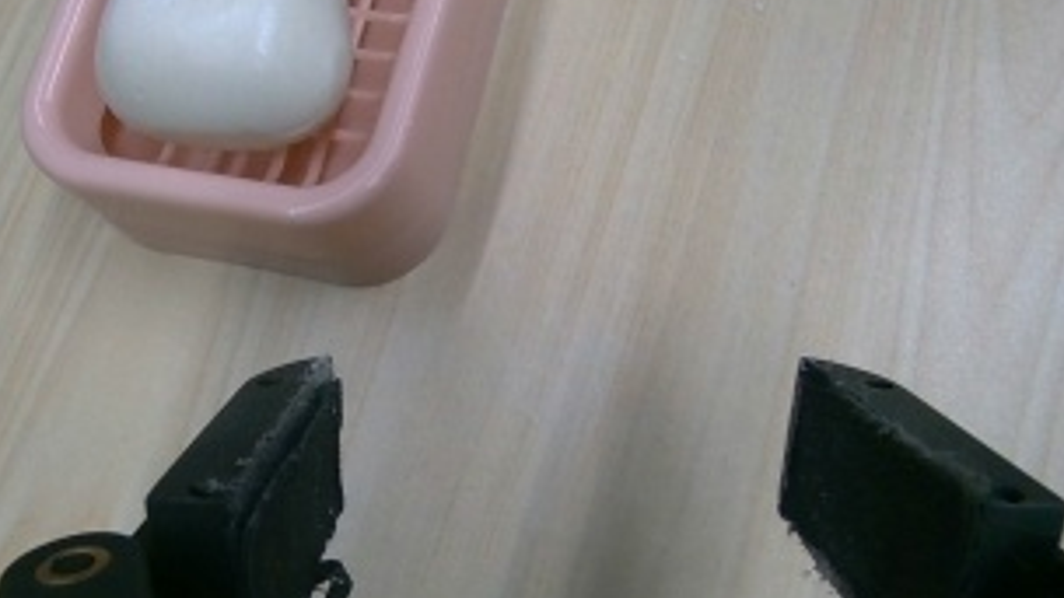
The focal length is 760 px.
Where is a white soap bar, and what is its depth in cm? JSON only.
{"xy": [225, 40], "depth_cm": 13.5}
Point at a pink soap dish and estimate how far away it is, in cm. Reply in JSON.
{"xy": [330, 208], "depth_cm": 14.0}
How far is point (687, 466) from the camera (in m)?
0.15
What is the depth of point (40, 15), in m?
0.20
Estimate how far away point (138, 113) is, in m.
0.14
